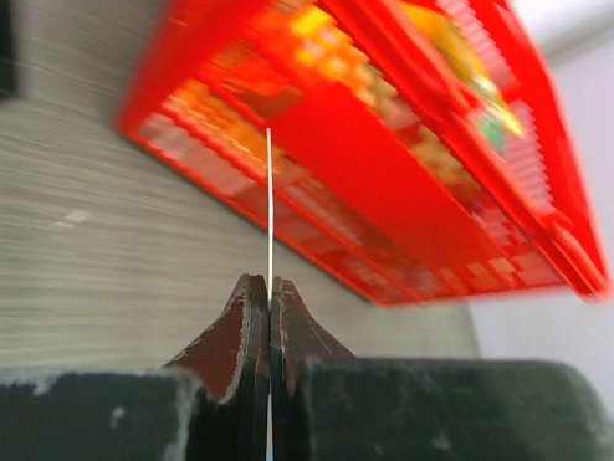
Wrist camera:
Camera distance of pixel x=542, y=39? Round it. I'd estimate 0.81 m.
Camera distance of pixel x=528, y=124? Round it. I'd estimate 0.60 m.
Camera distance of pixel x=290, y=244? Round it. I'd estimate 0.49 m.
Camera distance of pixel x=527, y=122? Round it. I'd estimate 0.61 m.
